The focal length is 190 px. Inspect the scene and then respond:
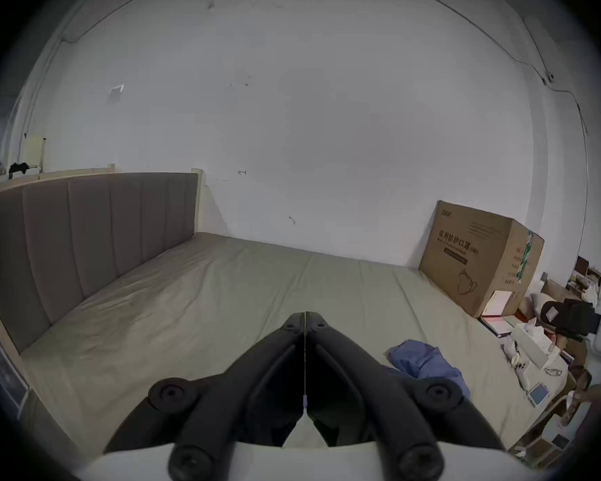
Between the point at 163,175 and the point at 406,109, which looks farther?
the point at 406,109

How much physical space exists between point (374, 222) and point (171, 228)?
1110 millimetres

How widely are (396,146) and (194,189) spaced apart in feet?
3.927

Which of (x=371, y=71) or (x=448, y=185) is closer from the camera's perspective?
(x=371, y=71)

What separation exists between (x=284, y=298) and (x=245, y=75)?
122.8 centimetres

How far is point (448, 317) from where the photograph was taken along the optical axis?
0.625 m

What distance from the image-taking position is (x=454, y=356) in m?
0.408

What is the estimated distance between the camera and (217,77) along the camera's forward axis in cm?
84.5

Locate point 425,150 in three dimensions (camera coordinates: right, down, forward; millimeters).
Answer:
(783, -561, 965)

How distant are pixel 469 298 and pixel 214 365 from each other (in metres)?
1.076

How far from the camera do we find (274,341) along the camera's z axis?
81 mm

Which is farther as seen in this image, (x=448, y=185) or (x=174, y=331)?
(x=448, y=185)

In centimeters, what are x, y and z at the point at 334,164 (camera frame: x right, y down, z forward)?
(19.0, -42.5, 101.7)

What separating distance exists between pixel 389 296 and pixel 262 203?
2.682 feet

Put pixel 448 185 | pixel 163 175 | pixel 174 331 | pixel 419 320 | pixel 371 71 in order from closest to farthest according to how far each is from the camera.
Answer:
pixel 174 331
pixel 419 320
pixel 163 175
pixel 371 71
pixel 448 185

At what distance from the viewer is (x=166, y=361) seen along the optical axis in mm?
294

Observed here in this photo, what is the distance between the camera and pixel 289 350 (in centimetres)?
7.8

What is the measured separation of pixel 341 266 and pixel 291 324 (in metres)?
0.926

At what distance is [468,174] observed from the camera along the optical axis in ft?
3.226

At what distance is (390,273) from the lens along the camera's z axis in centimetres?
100.8

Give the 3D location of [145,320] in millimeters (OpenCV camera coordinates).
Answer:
(-401, 211, 372)

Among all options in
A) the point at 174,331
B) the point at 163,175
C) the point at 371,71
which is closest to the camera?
the point at 174,331

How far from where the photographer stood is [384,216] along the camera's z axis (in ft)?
3.613
